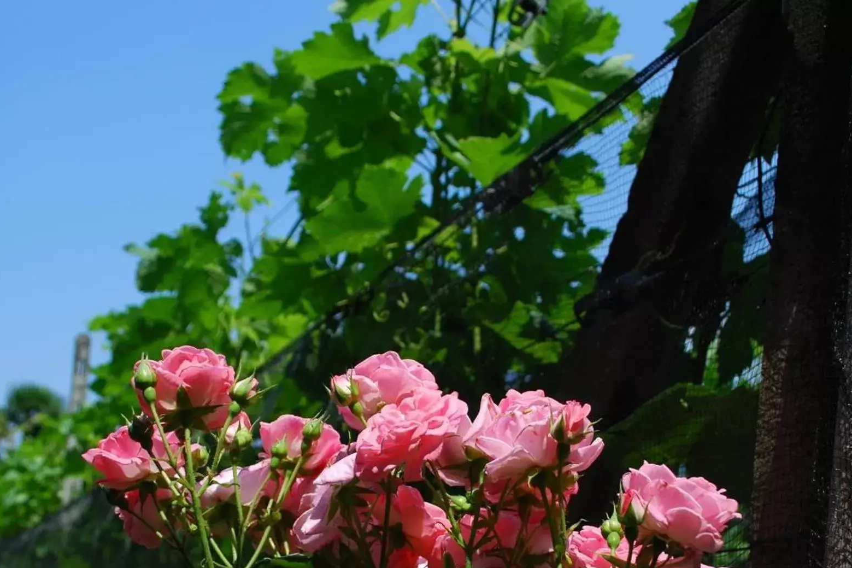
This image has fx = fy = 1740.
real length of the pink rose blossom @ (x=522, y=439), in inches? The estimated length of the pink rose blossom @ (x=522, y=439) is 2.6 in.
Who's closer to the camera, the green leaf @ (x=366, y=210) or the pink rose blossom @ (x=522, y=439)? Between the pink rose blossom @ (x=522, y=439) and the green leaf @ (x=366, y=210), the nearer to the camera turns out to be the pink rose blossom.
